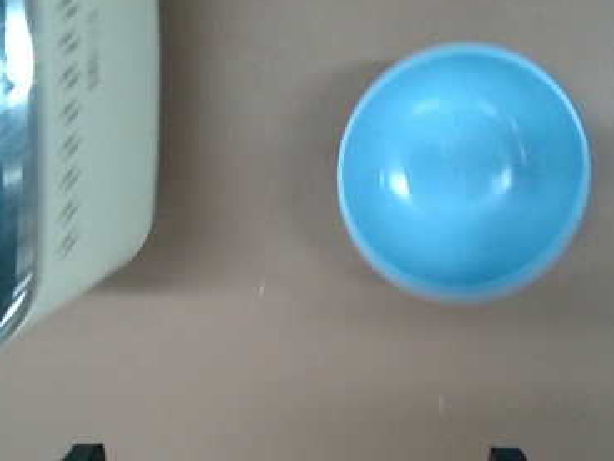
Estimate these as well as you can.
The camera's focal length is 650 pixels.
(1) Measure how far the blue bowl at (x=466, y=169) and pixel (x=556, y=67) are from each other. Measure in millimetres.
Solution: About 83 millimeters apart.
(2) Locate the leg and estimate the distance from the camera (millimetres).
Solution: I can't find the leg in this picture.
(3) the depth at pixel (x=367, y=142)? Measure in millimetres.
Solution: The depth is 364 millimeters.
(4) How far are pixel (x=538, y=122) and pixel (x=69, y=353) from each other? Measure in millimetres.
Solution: It's about 323 millimeters.
